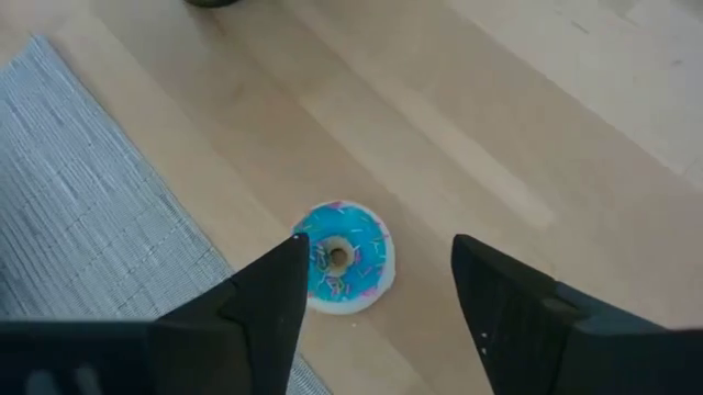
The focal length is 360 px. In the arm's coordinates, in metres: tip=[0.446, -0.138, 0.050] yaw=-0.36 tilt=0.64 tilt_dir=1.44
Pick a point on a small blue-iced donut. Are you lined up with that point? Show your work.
Small blue-iced donut: at (341, 264)
Where the gripper would land if it went straight down: (394, 269)
Gap right in the picture ≈ -0.023 m
Gap up in the picture ≈ 0.002 m
Picture right, in the arm's axes = (cos(yaw), sin(yaw)) = (cos(-0.36), sin(-0.36)) = (0.936, -0.352)
Picture up, in the arm's axes = (-sin(yaw), cos(yaw)) = (0.352, 0.936)
Move = gap right * picture right + gap up * picture up = -0.023 * (0.936, -0.352) + 0.002 * (0.352, 0.936) = (-0.021, 0.010) m
Goal = tip + move = (0.446, -0.138) + (-0.021, 0.010) = (0.425, -0.128) m
Distance to move = sqrt((-0.021)^2 + 0.010^2) = 0.023 m
Lined up (within 0.02 m)? 0.023 >= 0.02, so no
